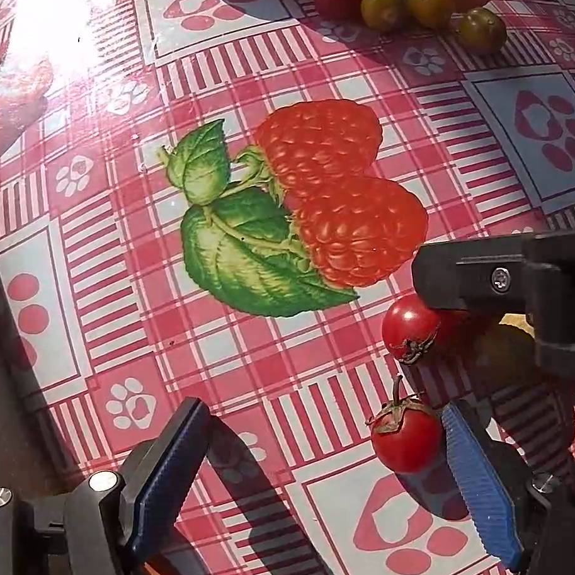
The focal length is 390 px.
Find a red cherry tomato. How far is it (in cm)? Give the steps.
Position in the image: (405, 432)
Edge pixels: (376, 455), (429, 406)
Size in pixels = sqrt((429 - 376)**2 + (455 - 406)**2) = 72 px
Actual size ~ 2.1 cm
Depth = focal length * actual size / size in pixels = 390 * 2.1 / 72 = 11.4 cm
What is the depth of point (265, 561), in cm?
11.1
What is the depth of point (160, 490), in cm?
7.6
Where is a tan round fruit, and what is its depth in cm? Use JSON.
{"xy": [384, 6], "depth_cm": 12.7}
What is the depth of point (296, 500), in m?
0.115
